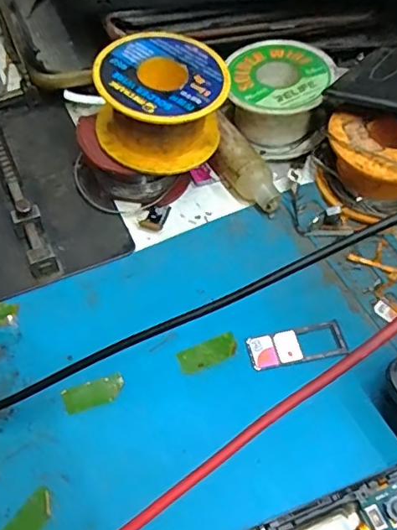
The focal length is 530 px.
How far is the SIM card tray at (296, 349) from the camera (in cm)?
20.8
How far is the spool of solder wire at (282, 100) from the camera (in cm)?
26.0
